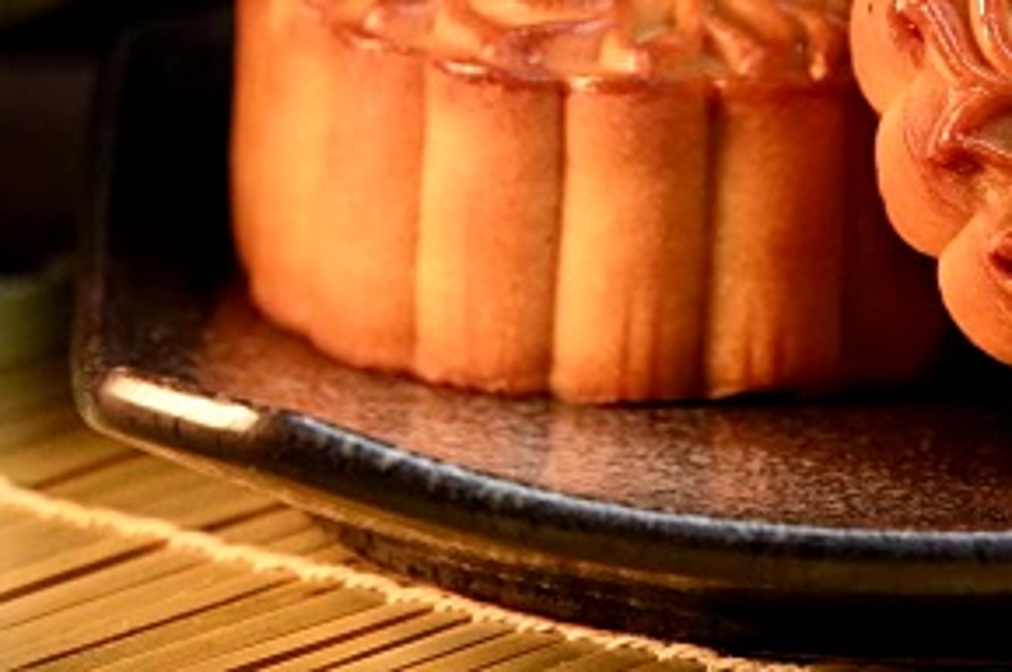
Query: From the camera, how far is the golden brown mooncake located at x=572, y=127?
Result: 22.4 inches.
